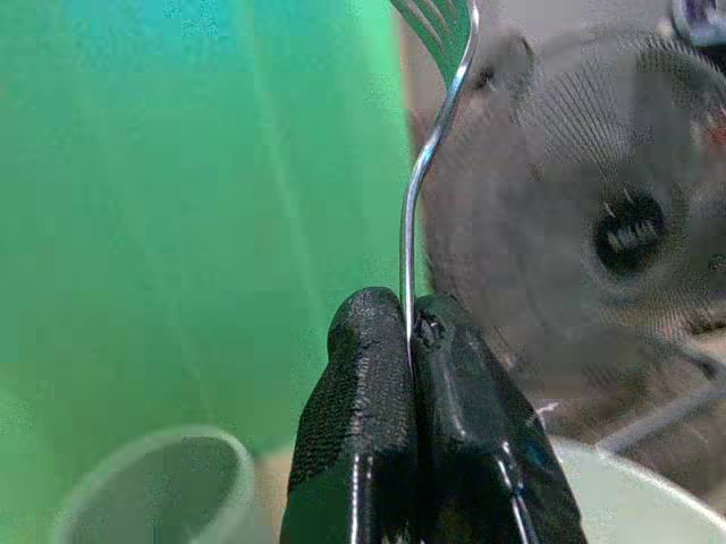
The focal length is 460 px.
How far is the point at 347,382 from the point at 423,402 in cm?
1.1

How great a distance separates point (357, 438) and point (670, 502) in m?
0.221

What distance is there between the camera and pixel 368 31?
9.67 inches

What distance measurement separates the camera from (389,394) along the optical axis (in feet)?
0.207

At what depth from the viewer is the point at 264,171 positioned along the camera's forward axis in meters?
0.248

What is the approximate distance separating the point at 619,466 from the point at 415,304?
20.0 centimetres

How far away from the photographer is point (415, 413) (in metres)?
0.067

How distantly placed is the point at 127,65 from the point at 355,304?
0.635ft

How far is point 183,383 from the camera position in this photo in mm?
267

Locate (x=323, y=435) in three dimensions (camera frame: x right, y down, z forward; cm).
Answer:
(-0.6, 2.2, 6.1)

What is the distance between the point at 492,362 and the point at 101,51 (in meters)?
0.224

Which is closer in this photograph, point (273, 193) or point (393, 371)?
point (393, 371)

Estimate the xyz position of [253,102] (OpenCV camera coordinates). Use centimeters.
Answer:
(-5.8, -8.7, 23.6)

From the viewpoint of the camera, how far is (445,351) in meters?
0.070

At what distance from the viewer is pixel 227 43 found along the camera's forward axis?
0.223 m

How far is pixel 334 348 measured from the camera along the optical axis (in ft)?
0.255

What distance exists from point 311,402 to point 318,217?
20.7cm

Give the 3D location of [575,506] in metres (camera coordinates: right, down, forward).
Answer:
(0.026, 0.030, 0.058)

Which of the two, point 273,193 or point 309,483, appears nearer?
point 309,483

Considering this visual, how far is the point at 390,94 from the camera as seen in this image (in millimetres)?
261
